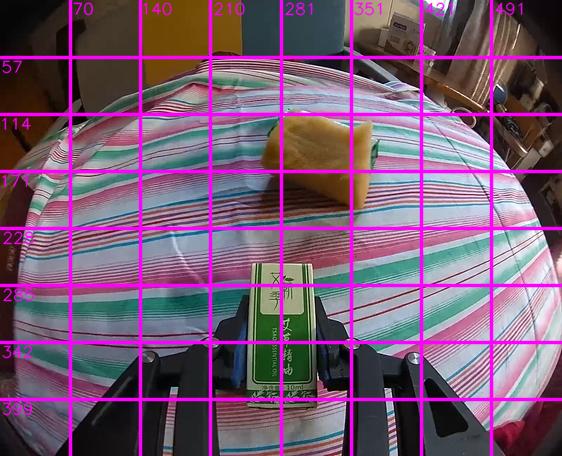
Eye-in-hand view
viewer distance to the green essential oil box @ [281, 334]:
8.9 centimetres
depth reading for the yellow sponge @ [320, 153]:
12.8 centimetres
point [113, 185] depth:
16.4 centimetres
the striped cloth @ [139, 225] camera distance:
14.6 centimetres
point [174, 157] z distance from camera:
18.3 centimetres
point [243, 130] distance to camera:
20.2 centimetres
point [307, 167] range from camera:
12.8 centimetres
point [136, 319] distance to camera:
11.3 centimetres
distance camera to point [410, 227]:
15.7 centimetres
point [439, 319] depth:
12.0 centimetres
